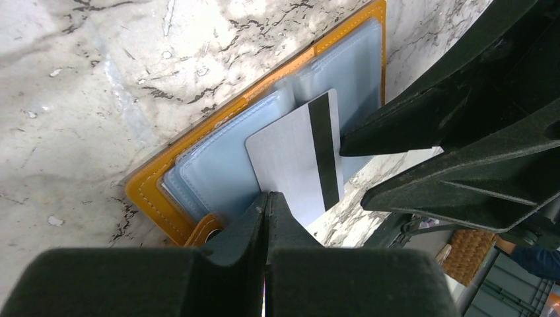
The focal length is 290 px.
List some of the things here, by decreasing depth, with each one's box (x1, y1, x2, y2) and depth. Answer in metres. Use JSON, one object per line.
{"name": "gray plastic crate", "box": [464, 254, 553, 317], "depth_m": 2.070}
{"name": "brown wicker basket", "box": [442, 230, 495, 286], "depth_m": 0.755}
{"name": "orange leather wallet", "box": [125, 0, 386, 246], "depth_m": 0.103}

